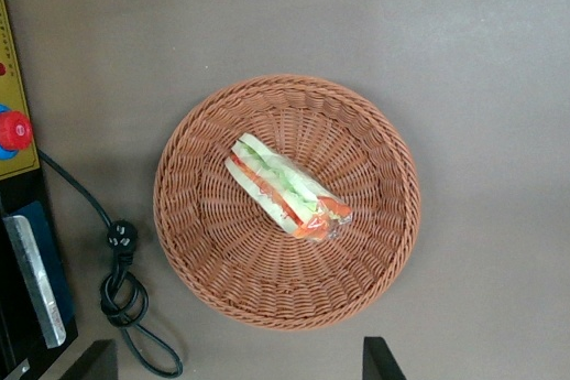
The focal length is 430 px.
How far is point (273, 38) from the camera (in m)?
0.494
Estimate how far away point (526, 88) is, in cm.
49.7
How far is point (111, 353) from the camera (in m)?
0.138
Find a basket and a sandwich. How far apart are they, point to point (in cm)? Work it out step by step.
Basket: pixel (200, 239), depth ~ 52.4 cm
Sandwich: pixel (288, 186), depth ~ 42.0 cm
Offset in the image plane ~ 13.0 cm
Depth offset = 52.4 - 42.0 = 10.4 cm
Distance = sqrt(offset in the image plane**2 + depth offset**2) = sqrt(13.0**2 + 10.4**2) = 16.6 cm
